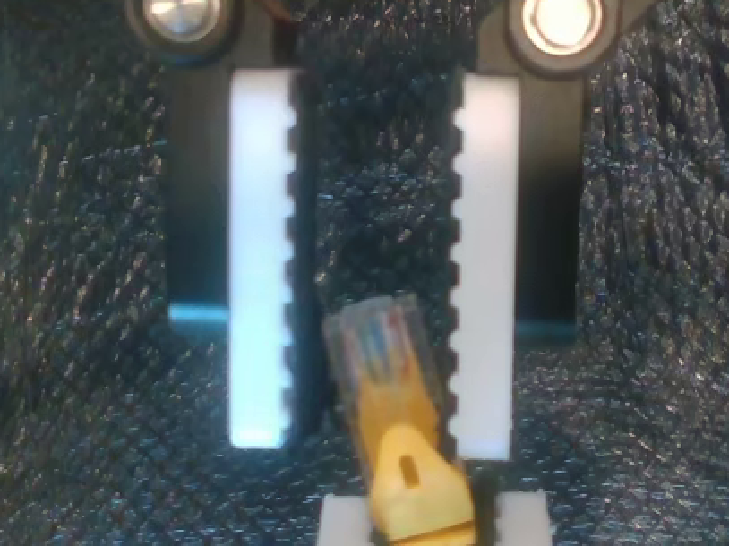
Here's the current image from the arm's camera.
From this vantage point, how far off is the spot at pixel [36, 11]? Roughly 50.5 cm.
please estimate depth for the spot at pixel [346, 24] About 48.3 cm from the camera.
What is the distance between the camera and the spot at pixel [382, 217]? That's 46.7 cm.
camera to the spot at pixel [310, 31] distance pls That's 48.5 cm.
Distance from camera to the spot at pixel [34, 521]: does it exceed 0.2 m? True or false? True.
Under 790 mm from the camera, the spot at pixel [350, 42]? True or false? True.
